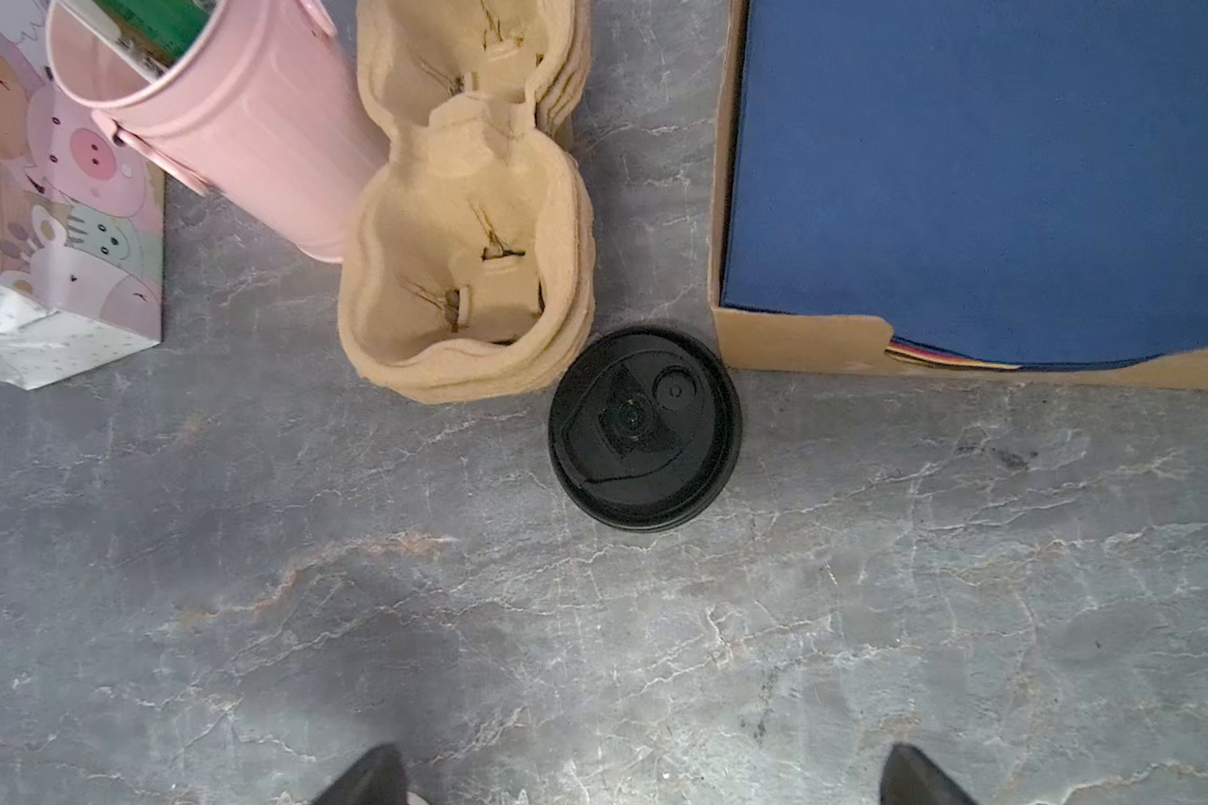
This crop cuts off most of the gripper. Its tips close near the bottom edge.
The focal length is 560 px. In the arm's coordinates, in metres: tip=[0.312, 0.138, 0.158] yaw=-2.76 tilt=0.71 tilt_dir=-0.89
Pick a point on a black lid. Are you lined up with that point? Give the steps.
Black lid: at (645, 416)
Where the gripper would land if lowered straight down: (720, 661)
Error right in the image ≈ -0.026 m
Error up in the image ≈ 0.097 m
Image right, in the arm's axes = (cos(yaw), sin(yaw)) = (cos(-2.76), sin(-2.76)) = (-0.928, -0.372)
Image up, in the arm's axes = (-sin(yaw), cos(yaw)) = (0.372, -0.928)
Move = error right × image right + error up × image up = -0.026 × (-0.928, -0.372) + 0.097 × (0.372, -0.928) = (0.060, -0.080) m
New position = tip + move = (0.312, 0.138) + (0.060, -0.080) = (0.372, 0.058) m
Length of the move = √(0.060² + (-0.080)²) = 0.100 m
Lined up (within 0.02 m)? 0.100 ≥ 0.02, so no
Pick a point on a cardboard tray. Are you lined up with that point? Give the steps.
Cardboard tray: at (822, 344)
Where the gripper would land if lowered straight down: (720, 661)
Error right in the image ≈ 0.046 m
Error up in the image ≈ 0.112 m
Image right, in the arm's axes = (cos(yaw), sin(yaw)) = (cos(-2.76), sin(-2.76)) = (-0.928, -0.372)
Image up, in the arm's axes = (-sin(yaw), cos(yaw)) = (0.372, -0.928)
Move = error right × image right + error up × image up = 0.046 × (-0.928, -0.372) + 0.112 × (0.372, -0.928) = (-0.001, -0.121) m
New position = tip + move = (0.312, 0.138) + (-0.001, -0.121) = (0.311, 0.017) m
Length of the move = √((-0.001)² + (-0.121)²) = 0.121 m
Lined up (within 0.02 m)? 0.121 ≥ 0.02, so no
